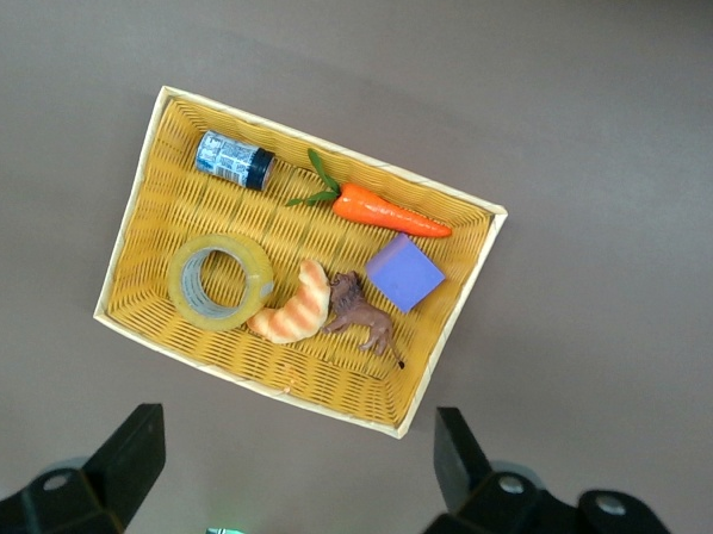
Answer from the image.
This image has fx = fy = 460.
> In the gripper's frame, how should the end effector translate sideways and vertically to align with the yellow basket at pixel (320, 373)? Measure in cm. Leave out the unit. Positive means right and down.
-0.3, 14.0
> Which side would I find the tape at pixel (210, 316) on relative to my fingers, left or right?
left
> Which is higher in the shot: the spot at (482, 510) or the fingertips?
the fingertips
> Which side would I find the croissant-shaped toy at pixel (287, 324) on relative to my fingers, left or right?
left
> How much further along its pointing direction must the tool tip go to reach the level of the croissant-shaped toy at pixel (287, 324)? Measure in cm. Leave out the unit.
37.6
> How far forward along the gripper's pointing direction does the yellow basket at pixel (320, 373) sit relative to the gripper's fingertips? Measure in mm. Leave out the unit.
393
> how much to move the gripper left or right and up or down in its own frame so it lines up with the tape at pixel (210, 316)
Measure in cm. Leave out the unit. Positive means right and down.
-12.8, 5.9
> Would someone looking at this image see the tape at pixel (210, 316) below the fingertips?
no
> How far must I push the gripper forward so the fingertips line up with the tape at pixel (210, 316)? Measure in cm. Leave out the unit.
36.1
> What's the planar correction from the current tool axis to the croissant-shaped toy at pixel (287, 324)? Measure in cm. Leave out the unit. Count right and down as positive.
-4.0, 7.3
